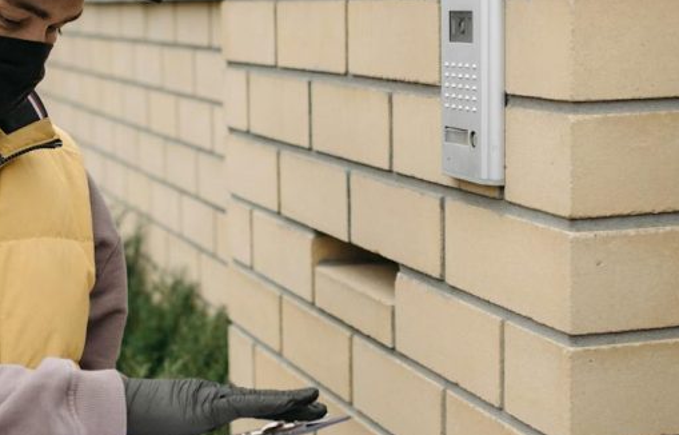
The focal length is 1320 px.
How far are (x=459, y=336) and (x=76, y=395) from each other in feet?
1.93

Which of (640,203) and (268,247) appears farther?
(268,247)

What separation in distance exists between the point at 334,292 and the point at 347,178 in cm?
23

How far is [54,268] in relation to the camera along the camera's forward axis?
1866mm

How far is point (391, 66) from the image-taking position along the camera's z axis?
2.00m

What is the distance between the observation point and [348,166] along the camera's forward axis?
2.21m

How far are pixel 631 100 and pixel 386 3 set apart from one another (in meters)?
0.54

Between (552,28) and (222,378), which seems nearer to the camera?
(552,28)

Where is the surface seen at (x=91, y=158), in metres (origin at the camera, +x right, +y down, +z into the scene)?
(-1.09, -0.26, 5.73)

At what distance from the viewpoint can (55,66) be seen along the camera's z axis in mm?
6597

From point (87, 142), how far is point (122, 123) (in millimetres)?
771

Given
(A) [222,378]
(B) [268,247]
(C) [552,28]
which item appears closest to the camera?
(C) [552,28]

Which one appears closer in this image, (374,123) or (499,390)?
(499,390)

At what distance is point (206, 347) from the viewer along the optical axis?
140 inches

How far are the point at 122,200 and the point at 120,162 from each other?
152 mm

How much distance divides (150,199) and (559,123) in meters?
3.21

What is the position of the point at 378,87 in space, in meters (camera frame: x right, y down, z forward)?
(0.06, -0.20, 2.06)

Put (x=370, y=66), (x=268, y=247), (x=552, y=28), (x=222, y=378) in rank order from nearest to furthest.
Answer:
(x=552, y=28) < (x=370, y=66) < (x=268, y=247) < (x=222, y=378)

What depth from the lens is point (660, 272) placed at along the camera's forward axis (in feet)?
5.30

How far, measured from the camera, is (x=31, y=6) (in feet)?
5.78

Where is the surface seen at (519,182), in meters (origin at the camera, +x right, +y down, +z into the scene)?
(0.22, -0.04, 1.68)

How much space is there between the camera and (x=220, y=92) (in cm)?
366

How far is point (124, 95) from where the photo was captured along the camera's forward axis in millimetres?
4972
